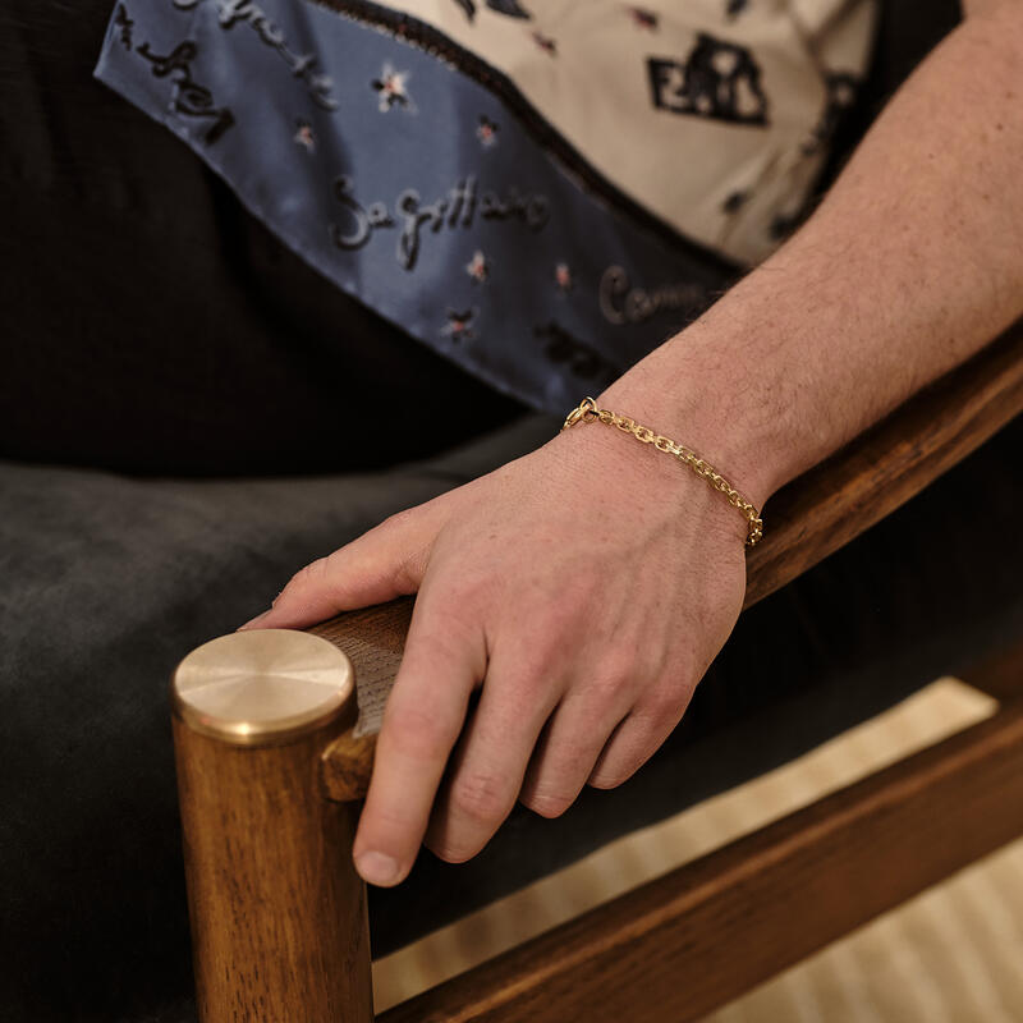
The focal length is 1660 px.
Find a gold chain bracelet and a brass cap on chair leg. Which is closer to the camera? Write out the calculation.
Gold chain bracelet: pixel (671, 449), depth ≈ 52.6 cm
Brass cap on chair leg: pixel (261, 686), depth ≈ 44.0 cm
Comparison: 44.0 < 52.6
Answer: brass cap on chair leg
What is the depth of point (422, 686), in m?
0.447
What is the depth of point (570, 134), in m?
0.699
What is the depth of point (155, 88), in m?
0.627
